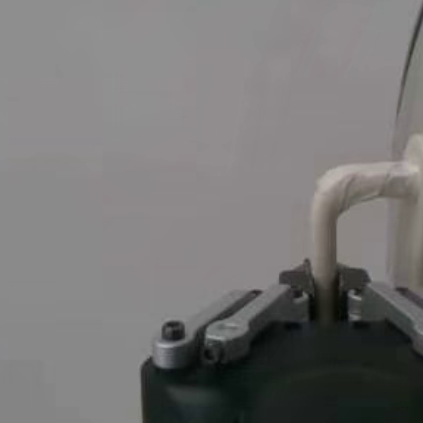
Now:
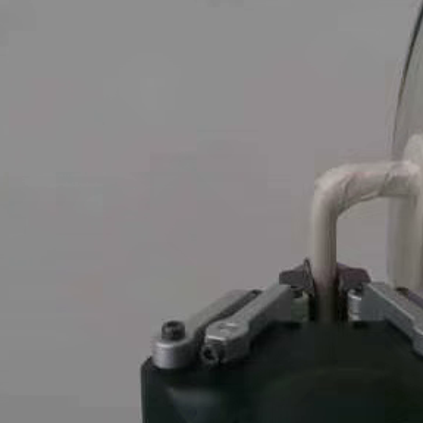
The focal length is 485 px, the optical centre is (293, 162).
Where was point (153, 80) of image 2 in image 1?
[242, 43]
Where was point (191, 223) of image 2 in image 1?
[258, 182]
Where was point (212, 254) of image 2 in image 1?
[274, 214]
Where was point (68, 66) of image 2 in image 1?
[166, 21]
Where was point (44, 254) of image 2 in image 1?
[119, 192]
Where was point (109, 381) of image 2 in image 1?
[161, 321]
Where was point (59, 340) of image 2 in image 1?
[121, 275]
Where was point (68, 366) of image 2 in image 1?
[125, 301]
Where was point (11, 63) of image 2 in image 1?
[115, 12]
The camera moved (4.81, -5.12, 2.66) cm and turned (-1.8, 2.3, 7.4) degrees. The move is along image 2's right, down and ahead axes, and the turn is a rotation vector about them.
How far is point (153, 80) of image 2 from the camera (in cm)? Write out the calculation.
In image 1: (242, 43)
Lens distortion: small
Without the rotation = (242, 43) rotated by (1.8, -2.3, -7.4) degrees = (206, 35)
Shift in x = 206 − 153 = 53 px
Pixels from centre = 206 − 293 = -87 px
Depth = (focal length × move right − pixels from centre × move ahead) / shift = (485 × 4.81 − (-87) × 2.66) / 53 = (2332.85 − (-231.42)) / 53 = 2564.27 / 53 = 48.4 cm
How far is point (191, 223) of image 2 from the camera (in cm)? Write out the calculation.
In image 1: (258, 182)
Lens distortion: small
Without the rotation = (258, 182) rotated by (1.8, -2.3, -7.4) degrees = (240, 172)
Shift in y = 172 − 223 = -51 px
Pixels from centre = 172 − 162 = 10 px
Depth = (focal length × move down − pixels from centre × move ahead) / shift = (485 × (-5.12) − 10 × 2.66) / (-51) = (-2483.2 − 26.6) / (-51) = -2509.8 / (-51) = 49.2 cm
